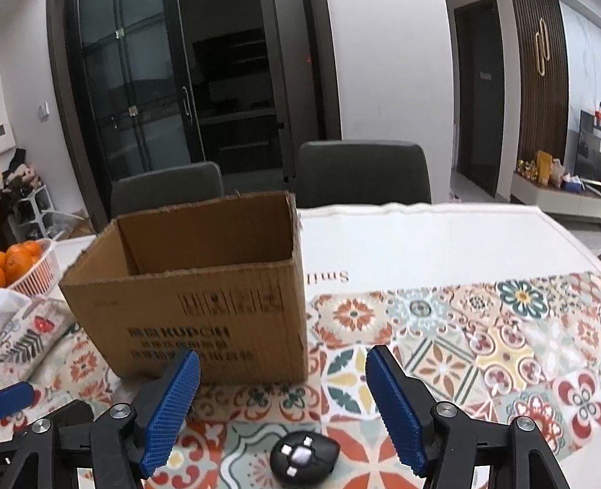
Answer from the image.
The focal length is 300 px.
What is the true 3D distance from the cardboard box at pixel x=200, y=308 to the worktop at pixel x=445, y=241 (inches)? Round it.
18 inches

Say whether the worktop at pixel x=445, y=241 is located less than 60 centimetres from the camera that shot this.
yes

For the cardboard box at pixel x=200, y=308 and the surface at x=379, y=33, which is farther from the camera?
the surface at x=379, y=33

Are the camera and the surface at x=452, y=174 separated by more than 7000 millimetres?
no

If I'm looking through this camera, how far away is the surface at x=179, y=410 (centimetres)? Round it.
8 centimetres

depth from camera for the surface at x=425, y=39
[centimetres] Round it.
108 centimetres

